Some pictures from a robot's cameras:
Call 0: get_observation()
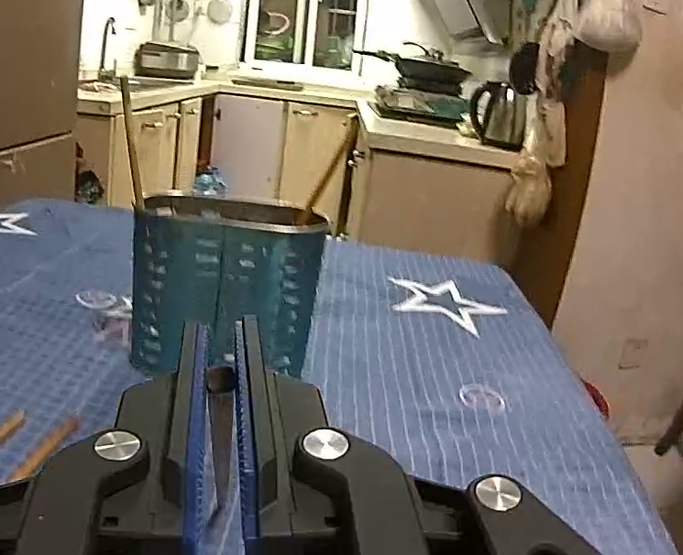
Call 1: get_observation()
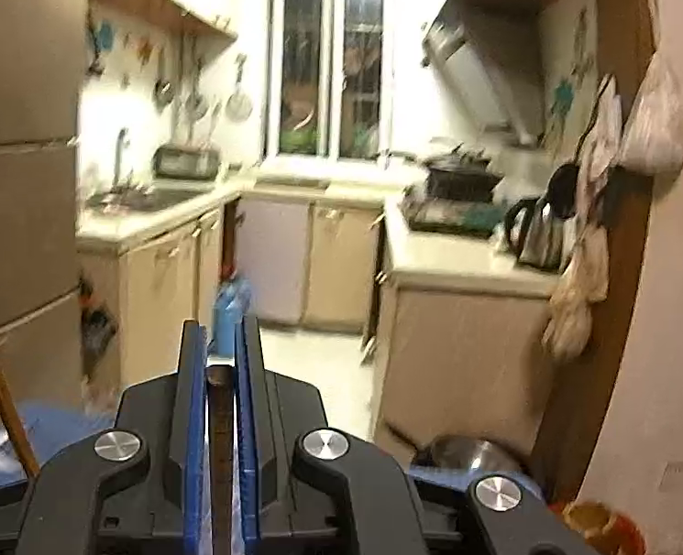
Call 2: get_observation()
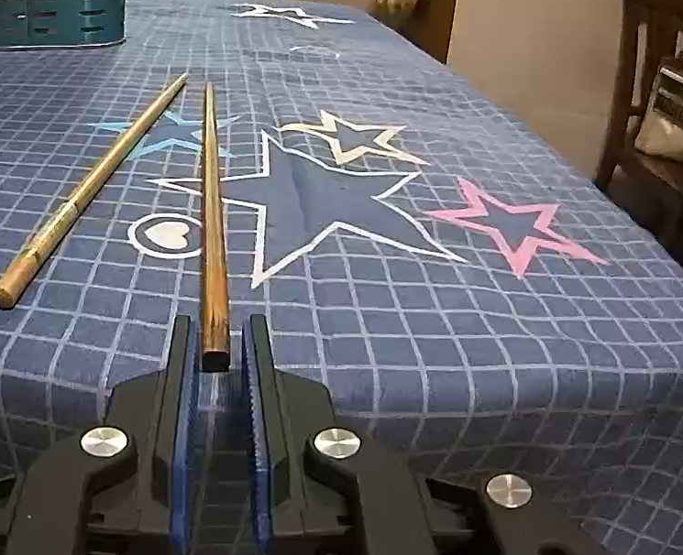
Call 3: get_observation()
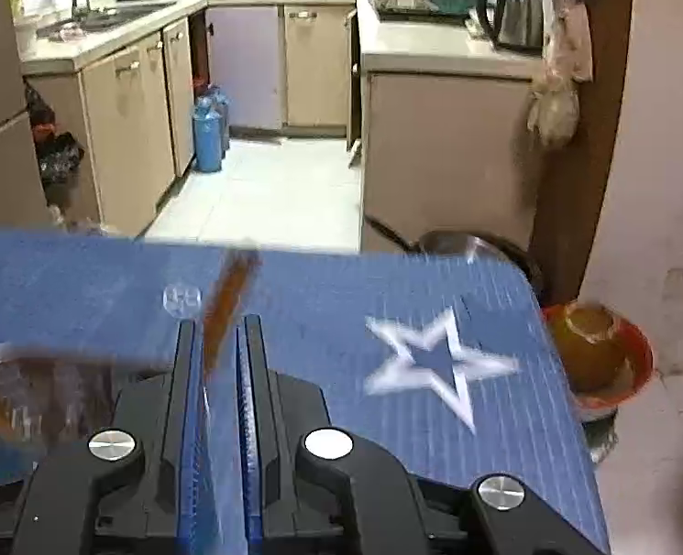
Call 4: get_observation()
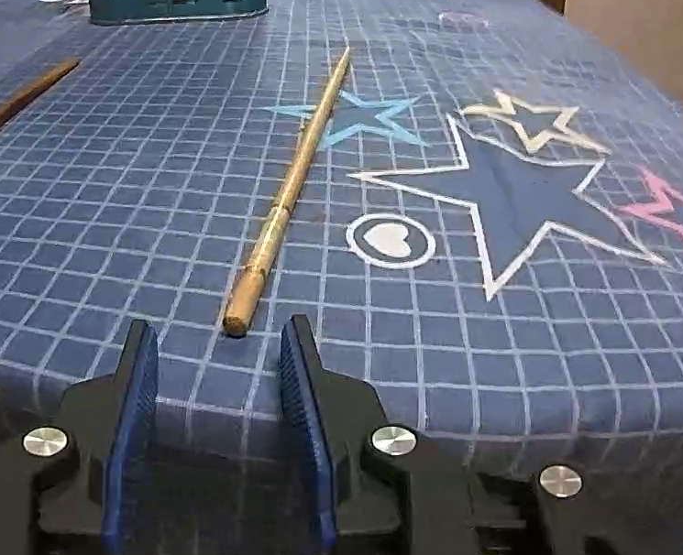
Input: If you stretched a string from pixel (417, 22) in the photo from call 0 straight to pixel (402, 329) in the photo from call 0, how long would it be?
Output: About 9.8 feet.
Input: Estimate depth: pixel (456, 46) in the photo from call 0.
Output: About 8.8 feet.
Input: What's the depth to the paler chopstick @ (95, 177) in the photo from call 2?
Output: About 0.6 feet.
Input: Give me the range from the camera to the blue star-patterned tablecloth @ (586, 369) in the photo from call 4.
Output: About 0.5 feet.
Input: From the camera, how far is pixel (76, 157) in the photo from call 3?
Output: About 4.9 feet.
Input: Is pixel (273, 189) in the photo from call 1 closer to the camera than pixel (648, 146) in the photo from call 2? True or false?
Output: False.
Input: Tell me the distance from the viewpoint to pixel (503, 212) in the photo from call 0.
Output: About 5.5 feet.
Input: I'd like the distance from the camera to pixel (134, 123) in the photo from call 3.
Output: About 6.0 feet.
